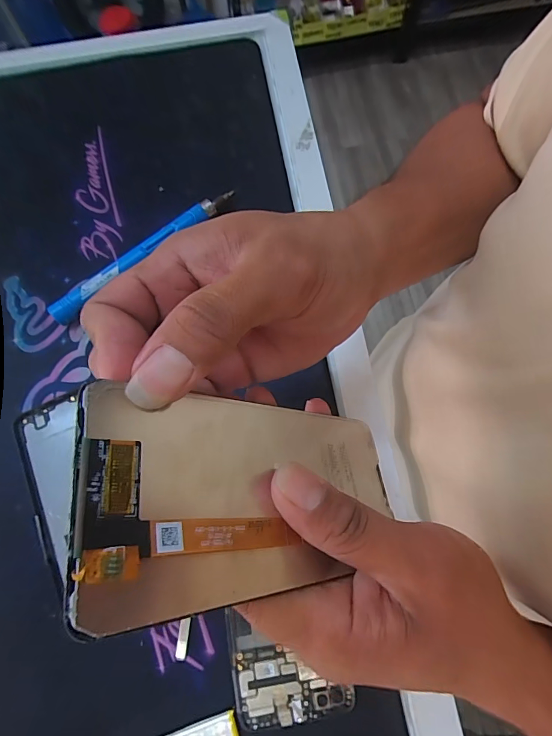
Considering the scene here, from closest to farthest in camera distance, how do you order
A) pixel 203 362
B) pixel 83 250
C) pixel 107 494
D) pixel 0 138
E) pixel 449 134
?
pixel 107 494
pixel 203 362
pixel 449 134
pixel 83 250
pixel 0 138

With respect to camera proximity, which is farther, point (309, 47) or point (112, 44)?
point (309, 47)

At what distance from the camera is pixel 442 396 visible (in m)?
0.25

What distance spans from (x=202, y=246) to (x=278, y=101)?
1.096ft

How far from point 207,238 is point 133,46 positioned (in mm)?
418

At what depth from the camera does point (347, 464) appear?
7.43 inches

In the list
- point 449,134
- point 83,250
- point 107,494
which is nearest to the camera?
point 107,494

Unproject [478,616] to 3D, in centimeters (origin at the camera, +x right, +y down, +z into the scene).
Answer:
(7.5, 9.2, 14.3)

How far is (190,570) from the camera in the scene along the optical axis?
11.4 cm

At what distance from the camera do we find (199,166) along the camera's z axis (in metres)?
0.36

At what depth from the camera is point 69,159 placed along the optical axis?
371 millimetres

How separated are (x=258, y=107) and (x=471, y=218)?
25.8 centimetres

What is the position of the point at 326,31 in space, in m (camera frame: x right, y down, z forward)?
(0.218, -1.461, 1.689)

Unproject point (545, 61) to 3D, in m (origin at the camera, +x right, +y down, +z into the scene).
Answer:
(0.160, -0.183, 0.232)

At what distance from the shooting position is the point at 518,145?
0.843 ft

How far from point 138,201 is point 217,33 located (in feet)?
0.75

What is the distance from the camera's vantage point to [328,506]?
0.475 feet

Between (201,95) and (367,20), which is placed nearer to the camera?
(201,95)

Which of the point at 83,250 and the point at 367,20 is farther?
the point at 367,20

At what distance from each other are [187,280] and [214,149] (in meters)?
0.28

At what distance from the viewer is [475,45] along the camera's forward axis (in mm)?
1947

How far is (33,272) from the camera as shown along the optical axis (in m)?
0.34

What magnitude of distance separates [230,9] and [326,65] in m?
0.51
